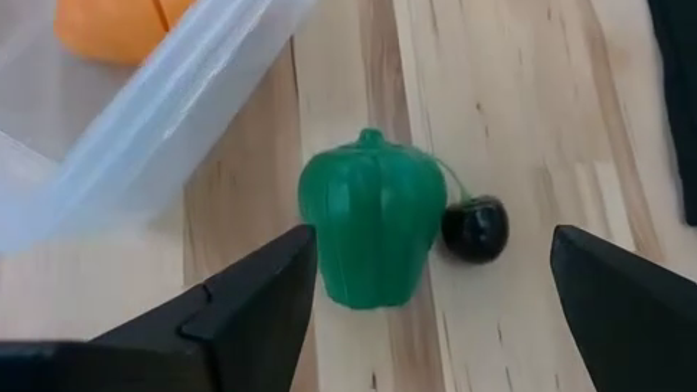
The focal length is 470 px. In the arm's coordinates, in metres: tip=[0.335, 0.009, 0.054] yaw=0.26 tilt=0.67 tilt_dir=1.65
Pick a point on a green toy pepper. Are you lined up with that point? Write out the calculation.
Green toy pepper: at (372, 235)
Spot straight below the gripper: (416, 268)
Error right in the picture ≈ -0.014 m
Error up in the picture ≈ 0.009 m
Picture right, in the arm's axes = (cos(yaw), sin(yaw)) = (cos(0.26), sin(0.26)) = (0.966, 0.257)
Picture up, in the arm's axes = (-sin(yaw), cos(yaw)) = (-0.257, 0.966)
Move = error right × picture right + error up × picture up = -0.014 × (0.966, 0.257) + 0.009 × (-0.257, 0.966) = (-0.016, 0.005) m
Goal = tip + move = (0.335, 0.009) + (-0.016, 0.005) = (0.319, 0.014) m
Distance to move = √((-0.016)² + 0.005²) = 0.017 m
Lined up (within 0.02 m)? 0.017 < 0.02, so yes
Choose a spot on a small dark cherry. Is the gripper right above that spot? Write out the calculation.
Small dark cherry: at (474, 229)
Spot straight below the gripper: (416, 268)
Error right in the picture ≈ 0.024 m
Error up in the picture ≈ 0.015 m
Picture right, in the arm's axes = (cos(yaw), sin(yaw)) = (cos(0.26), sin(0.26)) = (0.966, 0.257)
Picture up, in the arm's axes = (-sin(yaw), cos(yaw)) = (-0.257, 0.966)
Move = error right × picture right + error up × picture up = 0.024 × (0.966, 0.257) + 0.015 × (-0.257, 0.966) = (0.019, 0.021) m
Goal = tip + move = (0.335, 0.009) + (0.019, 0.021) = (0.354, 0.030) m
Distance to move = √(0.019² + 0.021²) = 0.028 m
Lined up (within 0.02 m)? 0.028 ≥ 0.02, so no
